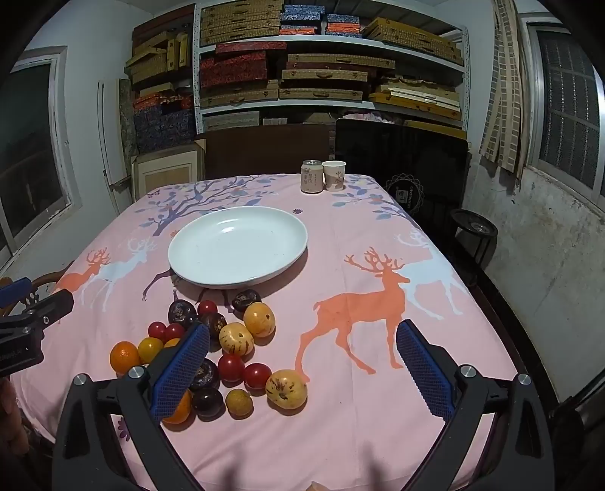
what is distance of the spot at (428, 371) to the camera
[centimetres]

7.0

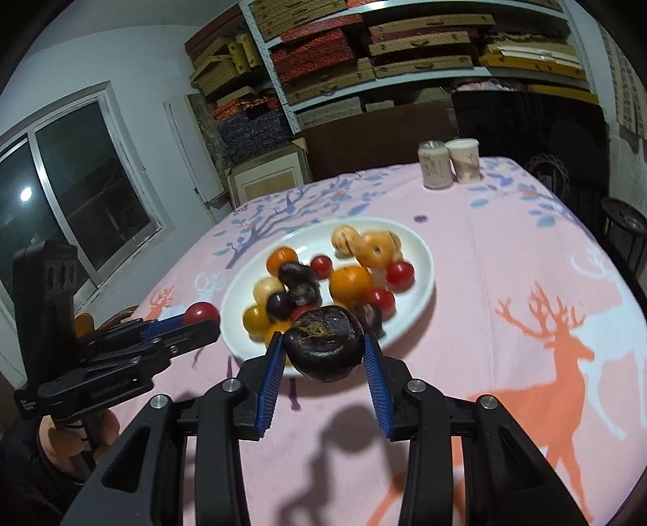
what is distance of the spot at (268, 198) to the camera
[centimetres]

75.3

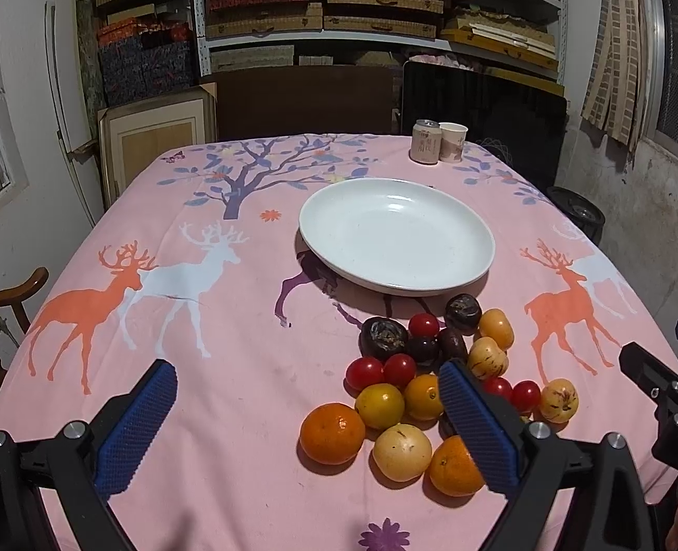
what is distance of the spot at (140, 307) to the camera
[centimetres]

30.5

